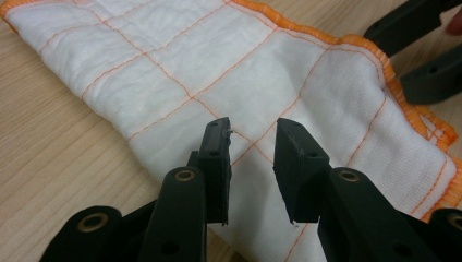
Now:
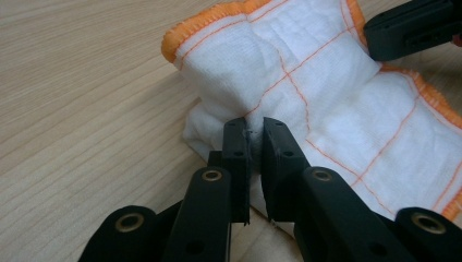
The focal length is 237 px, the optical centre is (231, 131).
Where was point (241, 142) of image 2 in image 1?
on the gripper
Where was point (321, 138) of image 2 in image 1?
hidden
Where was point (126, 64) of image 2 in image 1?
[76, 114]
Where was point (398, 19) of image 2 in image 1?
moved
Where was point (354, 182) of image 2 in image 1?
hidden
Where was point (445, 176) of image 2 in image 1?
[421, 185]
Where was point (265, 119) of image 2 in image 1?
moved
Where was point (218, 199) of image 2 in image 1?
on the gripper
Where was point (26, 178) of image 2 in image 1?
out of view
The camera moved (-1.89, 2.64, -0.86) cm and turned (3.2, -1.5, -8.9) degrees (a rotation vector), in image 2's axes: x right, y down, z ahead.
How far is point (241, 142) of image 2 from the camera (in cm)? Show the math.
In image 1: it moves with the camera, so can't triangulate
Depth ≈ 8.2 cm
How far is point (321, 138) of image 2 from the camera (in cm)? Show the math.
In image 1: hidden, so can't triangulate
Depth ≈ 11.6 cm
